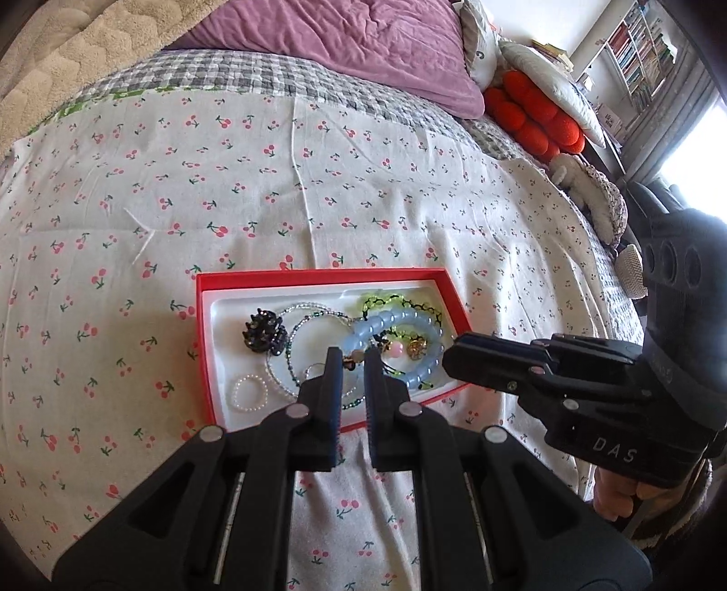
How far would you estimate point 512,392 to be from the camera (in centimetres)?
10.4

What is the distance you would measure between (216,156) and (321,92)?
0.184 m

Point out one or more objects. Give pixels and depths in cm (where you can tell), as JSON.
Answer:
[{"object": "small pearl ring", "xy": [250, 393]}, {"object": "chunky blue bead bracelet", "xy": [425, 328]}, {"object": "black hair clip", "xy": [265, 333], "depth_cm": 13.9}, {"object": "green bracelet", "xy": [376, 302]}, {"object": "thin beaded necklace", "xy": [309, 318]}, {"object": "purple quilt", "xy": [363, 41]}]

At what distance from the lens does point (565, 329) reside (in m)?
0.339

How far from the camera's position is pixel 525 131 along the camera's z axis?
0.674 metres

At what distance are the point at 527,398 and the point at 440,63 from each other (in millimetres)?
736

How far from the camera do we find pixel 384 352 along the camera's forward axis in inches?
6.85

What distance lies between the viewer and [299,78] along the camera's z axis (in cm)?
31.2

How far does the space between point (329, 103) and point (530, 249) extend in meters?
0.392

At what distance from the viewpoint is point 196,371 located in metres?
0.149

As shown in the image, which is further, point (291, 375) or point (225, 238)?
point (225, 238)

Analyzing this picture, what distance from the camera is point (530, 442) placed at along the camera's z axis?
21.7cm

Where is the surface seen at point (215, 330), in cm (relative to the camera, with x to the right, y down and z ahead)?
(-7.3, 2.3, 13.6)

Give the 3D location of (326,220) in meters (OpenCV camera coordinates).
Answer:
(-0.023, -0.060, 0.250)

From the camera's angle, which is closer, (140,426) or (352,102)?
(140,426)

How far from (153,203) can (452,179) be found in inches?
15.77

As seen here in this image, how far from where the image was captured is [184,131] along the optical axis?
0.224 metres

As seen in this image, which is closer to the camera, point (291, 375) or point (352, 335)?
point (291, 375)
